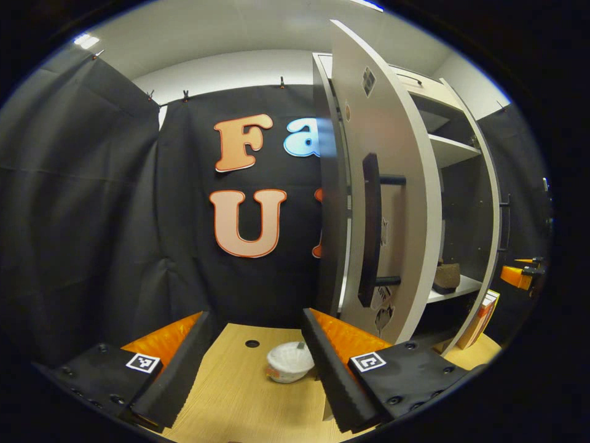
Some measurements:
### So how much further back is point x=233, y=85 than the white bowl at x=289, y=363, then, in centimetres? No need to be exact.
52

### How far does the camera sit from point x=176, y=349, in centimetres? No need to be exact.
7

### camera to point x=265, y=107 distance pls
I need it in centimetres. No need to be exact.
83

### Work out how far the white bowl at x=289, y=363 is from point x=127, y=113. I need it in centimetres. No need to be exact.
127

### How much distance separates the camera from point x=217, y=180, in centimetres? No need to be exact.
80

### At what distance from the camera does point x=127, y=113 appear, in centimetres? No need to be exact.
54

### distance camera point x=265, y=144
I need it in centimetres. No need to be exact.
79

